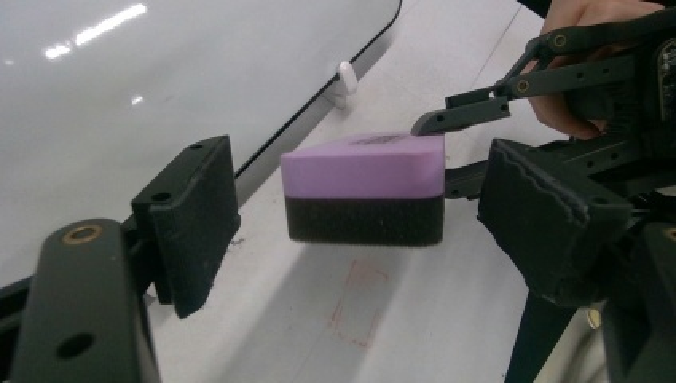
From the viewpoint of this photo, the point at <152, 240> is 2.9 inches away.
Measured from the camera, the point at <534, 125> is 12.7 inches away.
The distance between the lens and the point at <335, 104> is 10.1 inches.
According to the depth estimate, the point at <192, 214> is 3.1 inches from the camera.
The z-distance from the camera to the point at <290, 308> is 7.3 inches.
